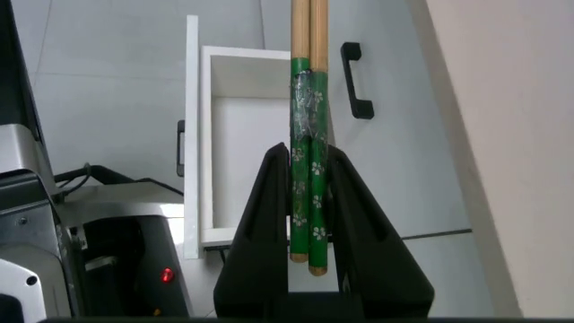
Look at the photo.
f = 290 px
If I'm looking through this camera, how far away is the point at <385, 94>? Report lengths in m.
0.314 metres
Which of these two is further from the camera: the chopsticks seen at <305, 135>, the point at <550, 119>?
The point at <550, 119>
How far off is the drawer seen at <247, 152> from whoever took this picture? Report lengths in m.
0.601 metres
Please report the distance between the lens and the point at <228, 119>. Report lengths in m.
0.616 metres
Where along the depth axis is the point at <178, 273>, counting from the camera? Report lengths in m.
0.625 metres
At what distance from the camera does the point at <405, 16> appear? Report lengths in m.
0.272 metres
